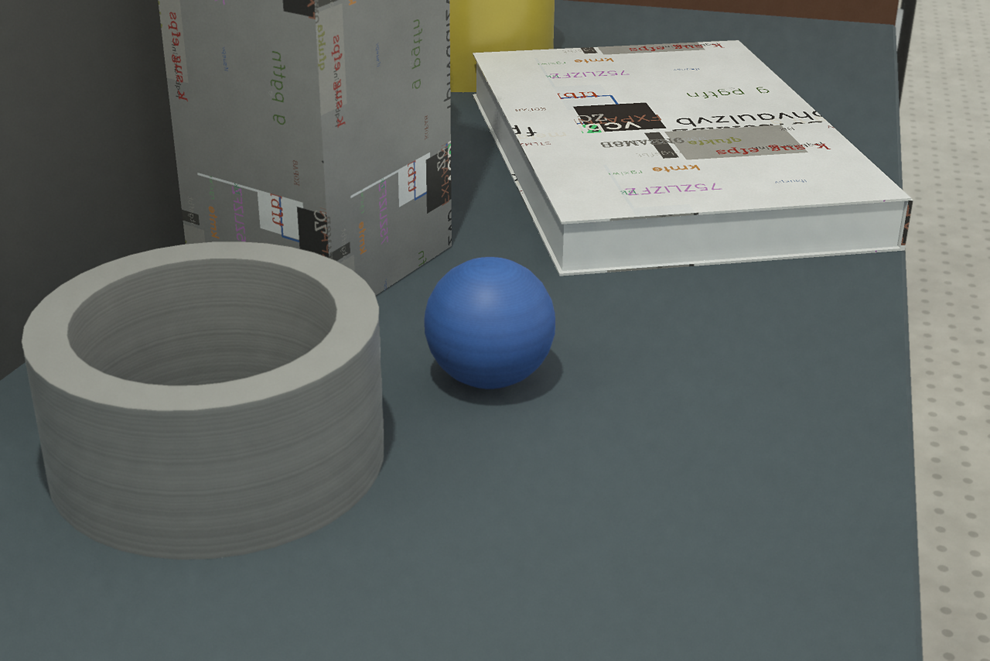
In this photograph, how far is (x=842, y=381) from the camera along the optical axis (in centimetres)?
45.8

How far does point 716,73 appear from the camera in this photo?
0.665m

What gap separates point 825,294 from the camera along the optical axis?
513 millimetres

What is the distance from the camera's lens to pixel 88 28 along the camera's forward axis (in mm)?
464

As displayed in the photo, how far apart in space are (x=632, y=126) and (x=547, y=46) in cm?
14.2

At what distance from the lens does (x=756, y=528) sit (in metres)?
0.388

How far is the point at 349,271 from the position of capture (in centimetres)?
42.0

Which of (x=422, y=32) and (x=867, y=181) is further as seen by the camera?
(x=867, y=181)

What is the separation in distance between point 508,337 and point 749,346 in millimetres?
99

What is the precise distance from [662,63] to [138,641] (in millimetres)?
430

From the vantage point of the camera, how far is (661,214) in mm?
519

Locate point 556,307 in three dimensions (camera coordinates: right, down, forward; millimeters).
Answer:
(23, -8, 502)

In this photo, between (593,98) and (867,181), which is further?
(593,98)

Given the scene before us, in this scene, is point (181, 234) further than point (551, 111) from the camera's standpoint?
No

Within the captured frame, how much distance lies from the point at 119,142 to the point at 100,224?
30 mm

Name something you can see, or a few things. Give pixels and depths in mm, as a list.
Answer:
- ball [489,323]: 425 mm
- book [679,159]: 568 mm

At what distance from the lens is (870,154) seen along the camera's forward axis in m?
0.635

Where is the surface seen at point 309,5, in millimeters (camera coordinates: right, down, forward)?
(-59, -103, 434)
